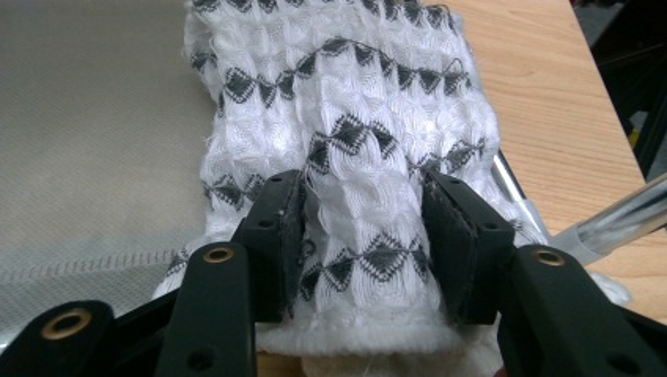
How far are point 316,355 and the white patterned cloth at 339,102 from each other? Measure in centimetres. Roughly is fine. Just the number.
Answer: 6
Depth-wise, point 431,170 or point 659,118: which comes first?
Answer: point 431,170
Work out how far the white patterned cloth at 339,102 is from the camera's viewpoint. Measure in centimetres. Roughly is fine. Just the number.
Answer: 9
